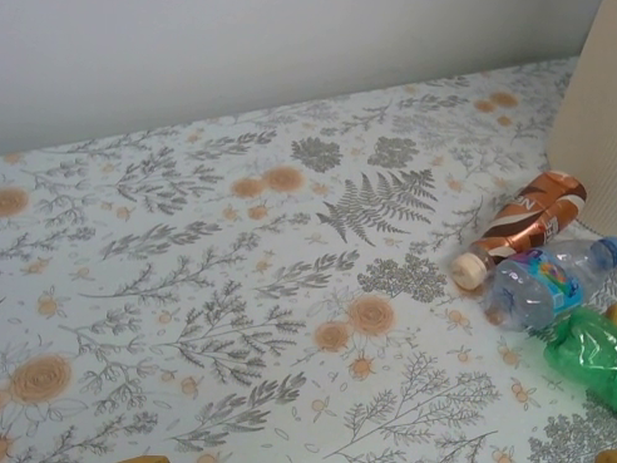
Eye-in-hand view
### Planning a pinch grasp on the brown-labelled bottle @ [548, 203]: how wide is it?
4.7 centimeters

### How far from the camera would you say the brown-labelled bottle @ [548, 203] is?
48.0 centimeters

